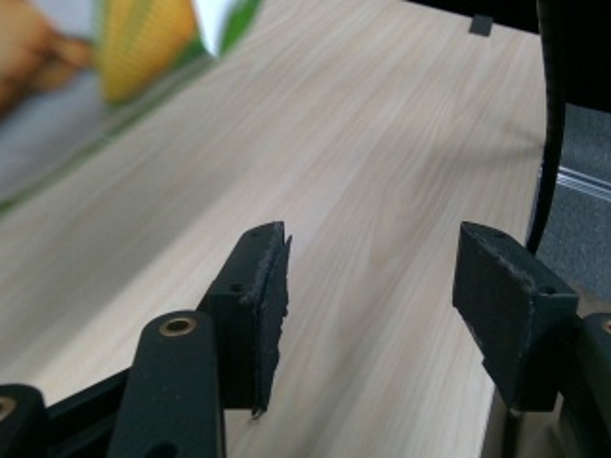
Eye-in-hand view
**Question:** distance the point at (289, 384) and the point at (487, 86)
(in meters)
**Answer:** 0.290

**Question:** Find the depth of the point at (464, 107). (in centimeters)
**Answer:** 31.0

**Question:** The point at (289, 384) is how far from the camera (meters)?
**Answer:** 0.172

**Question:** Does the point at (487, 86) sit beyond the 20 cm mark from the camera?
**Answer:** yes

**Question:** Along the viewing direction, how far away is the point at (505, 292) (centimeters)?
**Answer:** 7.8

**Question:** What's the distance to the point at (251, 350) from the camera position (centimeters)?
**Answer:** 7.4

